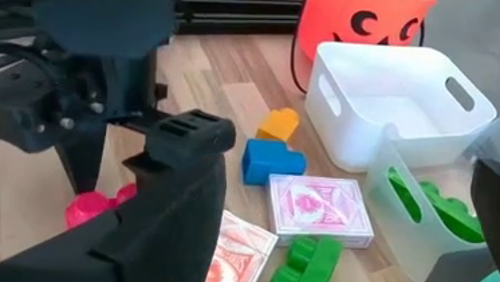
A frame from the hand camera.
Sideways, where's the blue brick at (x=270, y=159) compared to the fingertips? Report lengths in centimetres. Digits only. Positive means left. 4.9
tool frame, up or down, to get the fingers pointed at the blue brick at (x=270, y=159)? down
